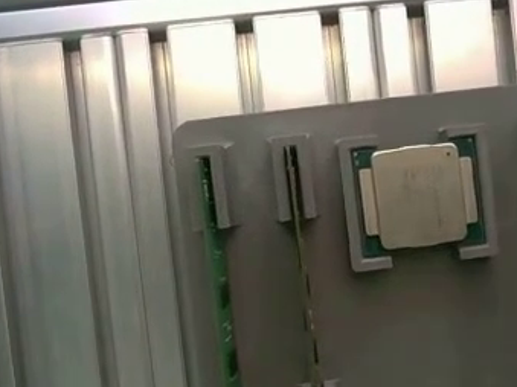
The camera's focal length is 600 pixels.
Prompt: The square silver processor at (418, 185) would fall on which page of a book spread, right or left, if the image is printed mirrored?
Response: left

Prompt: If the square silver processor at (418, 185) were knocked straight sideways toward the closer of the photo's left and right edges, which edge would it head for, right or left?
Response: right

